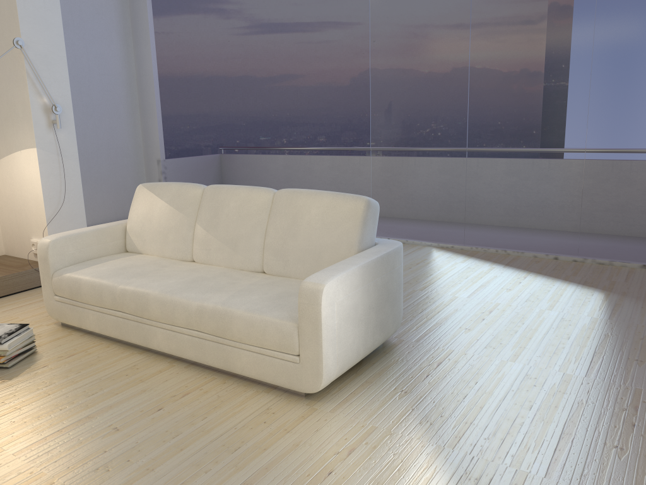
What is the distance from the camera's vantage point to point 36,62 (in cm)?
425

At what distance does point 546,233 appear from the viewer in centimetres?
489

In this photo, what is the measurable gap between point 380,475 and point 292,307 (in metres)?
0.91

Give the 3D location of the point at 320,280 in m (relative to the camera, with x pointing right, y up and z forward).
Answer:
(-0.01, -0.17, 2.44)

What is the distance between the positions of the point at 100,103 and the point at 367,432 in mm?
5971

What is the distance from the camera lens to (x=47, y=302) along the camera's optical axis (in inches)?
141

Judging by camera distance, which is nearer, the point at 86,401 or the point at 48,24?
the point at 86,401

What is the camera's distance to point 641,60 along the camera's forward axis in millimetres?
4257

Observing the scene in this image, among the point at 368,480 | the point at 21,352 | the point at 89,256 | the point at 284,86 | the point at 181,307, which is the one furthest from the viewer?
the point at 284,86

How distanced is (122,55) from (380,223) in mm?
4009

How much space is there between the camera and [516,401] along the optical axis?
98.0 inches

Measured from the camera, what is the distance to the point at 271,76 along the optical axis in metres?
10.5

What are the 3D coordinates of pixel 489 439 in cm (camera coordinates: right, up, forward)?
(66, -77, 221)

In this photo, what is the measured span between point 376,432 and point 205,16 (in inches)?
376

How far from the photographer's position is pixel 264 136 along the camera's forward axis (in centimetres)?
1073

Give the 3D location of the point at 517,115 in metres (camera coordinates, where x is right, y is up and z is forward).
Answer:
(1.68, 1.09, 4.82)

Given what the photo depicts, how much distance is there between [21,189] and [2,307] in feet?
3.48

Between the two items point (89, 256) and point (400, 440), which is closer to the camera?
point (400, 440)

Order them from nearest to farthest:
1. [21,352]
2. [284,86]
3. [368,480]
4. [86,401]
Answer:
[368,480] < [86,401] < [21,352] < [284,86]

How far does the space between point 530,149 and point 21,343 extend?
4093mm

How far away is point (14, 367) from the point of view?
9.80ft

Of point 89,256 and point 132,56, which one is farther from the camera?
point 132,56

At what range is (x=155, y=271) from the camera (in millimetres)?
3379
